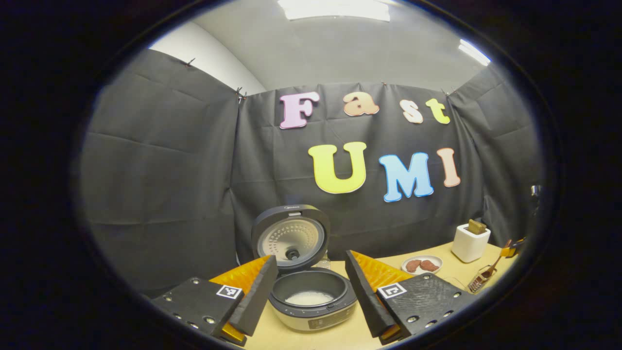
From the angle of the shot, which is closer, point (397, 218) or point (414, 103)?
point (397, 218)

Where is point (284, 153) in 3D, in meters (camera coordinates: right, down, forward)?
(-0.176, -0.163, 0.983)

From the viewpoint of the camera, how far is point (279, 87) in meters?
2.70

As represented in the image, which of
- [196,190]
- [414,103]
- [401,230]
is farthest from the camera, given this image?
[414,103]

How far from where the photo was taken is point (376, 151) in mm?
895

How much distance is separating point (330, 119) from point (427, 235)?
1117 millimetres

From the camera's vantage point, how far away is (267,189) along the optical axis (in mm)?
949

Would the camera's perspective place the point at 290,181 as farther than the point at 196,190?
Yes

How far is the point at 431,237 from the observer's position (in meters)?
0.73

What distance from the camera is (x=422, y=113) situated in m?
0.89

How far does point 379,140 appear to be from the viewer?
90.5 cm

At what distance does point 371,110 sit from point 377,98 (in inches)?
6.07

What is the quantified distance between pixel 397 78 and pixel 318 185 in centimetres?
249.4

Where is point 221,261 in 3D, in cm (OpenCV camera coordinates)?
(-54.8, 58.9, 69.3)

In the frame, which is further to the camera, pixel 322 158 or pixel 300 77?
pixel 300 77

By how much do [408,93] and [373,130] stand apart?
1.989 feet

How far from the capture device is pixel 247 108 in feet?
3.64

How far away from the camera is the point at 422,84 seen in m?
1.66

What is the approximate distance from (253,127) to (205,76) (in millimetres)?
642

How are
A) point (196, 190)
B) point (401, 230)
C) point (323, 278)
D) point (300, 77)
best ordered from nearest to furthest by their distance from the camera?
point (323, 278), point (196, 190), point (401, 230), point (300, 77)

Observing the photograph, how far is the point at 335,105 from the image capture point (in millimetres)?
1017

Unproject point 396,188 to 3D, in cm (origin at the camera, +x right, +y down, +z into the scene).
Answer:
(51.1, 8.7, 83.2)

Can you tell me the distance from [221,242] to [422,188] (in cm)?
130.2
